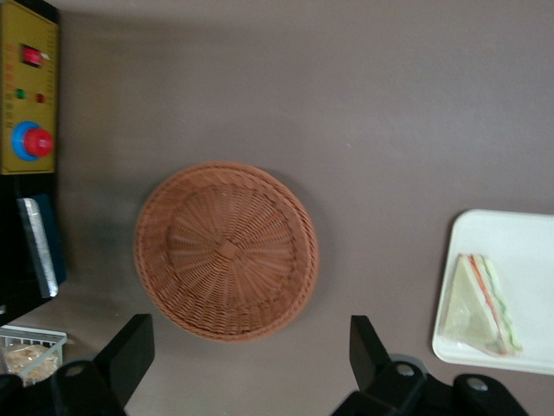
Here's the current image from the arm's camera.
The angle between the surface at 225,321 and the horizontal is 48 degrees.
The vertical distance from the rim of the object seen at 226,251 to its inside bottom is 5 centimeters.
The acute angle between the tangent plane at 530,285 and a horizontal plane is 1 degree.
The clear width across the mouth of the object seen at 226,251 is 27 centimeters.
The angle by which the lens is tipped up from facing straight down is 12 degrees.
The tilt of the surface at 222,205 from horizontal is 1 degree.
